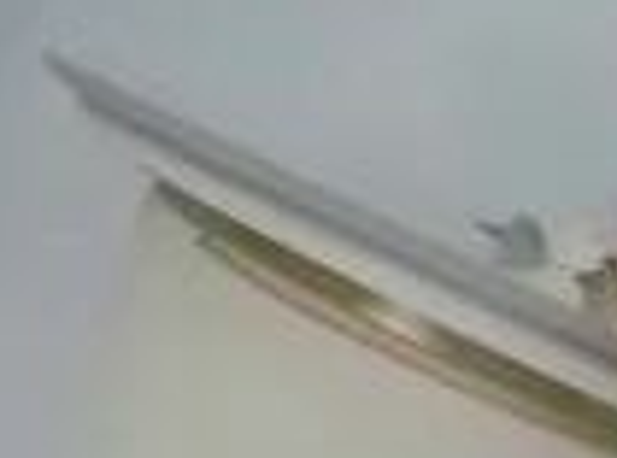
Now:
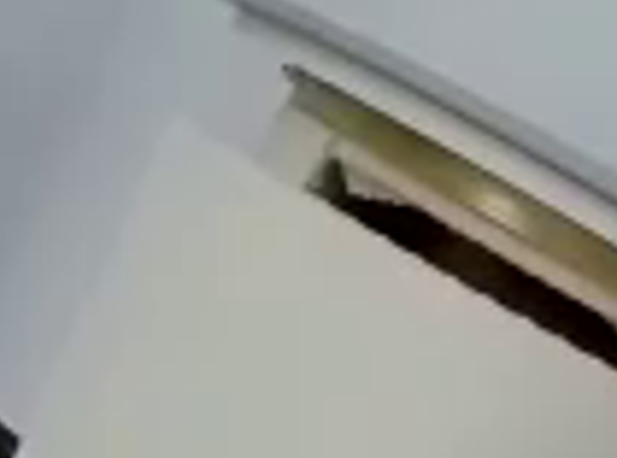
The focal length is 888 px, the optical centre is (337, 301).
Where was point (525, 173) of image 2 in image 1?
[423, 294]
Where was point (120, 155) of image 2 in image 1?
[8, 227]
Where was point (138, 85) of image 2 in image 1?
[22, 149]
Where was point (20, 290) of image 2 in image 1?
out of view
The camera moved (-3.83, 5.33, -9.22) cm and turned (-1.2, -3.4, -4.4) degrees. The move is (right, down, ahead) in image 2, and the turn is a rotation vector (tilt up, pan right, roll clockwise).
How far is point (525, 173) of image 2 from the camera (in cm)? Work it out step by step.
Match in image 1: (423, 294)
Lens distortion: small
Without the rotation = (423, 294) rotated by (1.2, 3.4, 4.4) degrees = (478, 284)
Shift in y = 284 - 173 = 111 px
Pixels from centre = 284 - 301 = -17 px
Depth = (focal length × move down - pixels from centre × move ahead) / shift = (888 × 5.33 - (-17) × (-9.22)) / 111 = (4733.04 - 156.74) / 111 = 4576.3 / 111 = 41.2 cm
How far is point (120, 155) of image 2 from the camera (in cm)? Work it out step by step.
Match in image 1: (8, 227)
Lens distortion: too large to triangulate
Depth by eye ≈ 113.4 cm
